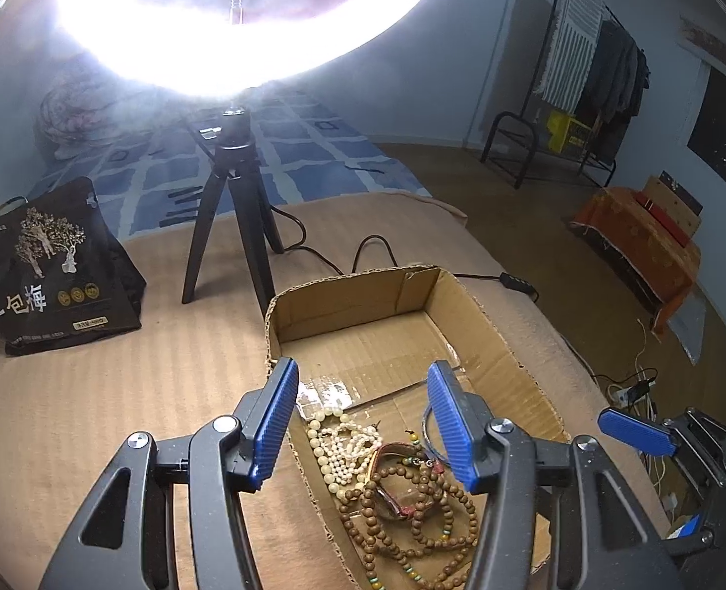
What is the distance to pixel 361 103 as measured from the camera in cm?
141.5

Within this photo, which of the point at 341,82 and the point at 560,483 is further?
the point at 341,82

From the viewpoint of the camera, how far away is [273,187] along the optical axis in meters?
0.48

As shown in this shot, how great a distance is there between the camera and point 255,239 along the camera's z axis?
0.23 m

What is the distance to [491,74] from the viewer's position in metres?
1.46

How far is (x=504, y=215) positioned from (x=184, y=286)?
133.4cm

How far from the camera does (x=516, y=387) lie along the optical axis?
0.22 metres

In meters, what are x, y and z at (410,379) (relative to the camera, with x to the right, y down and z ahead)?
(0.042, 0.075, 0.262)

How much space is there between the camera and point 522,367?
22.0 centimetres

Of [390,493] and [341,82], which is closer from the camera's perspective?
[390,493]

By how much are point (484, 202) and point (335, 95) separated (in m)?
0.93

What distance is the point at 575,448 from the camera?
65 millimetres

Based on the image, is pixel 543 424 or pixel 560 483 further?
pixel 543 424

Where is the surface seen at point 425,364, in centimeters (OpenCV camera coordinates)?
(5.8, 6.4, 27.5)

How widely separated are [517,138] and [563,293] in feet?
3.51

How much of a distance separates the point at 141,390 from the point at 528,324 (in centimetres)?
42.9

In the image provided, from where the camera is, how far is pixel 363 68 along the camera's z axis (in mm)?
1260

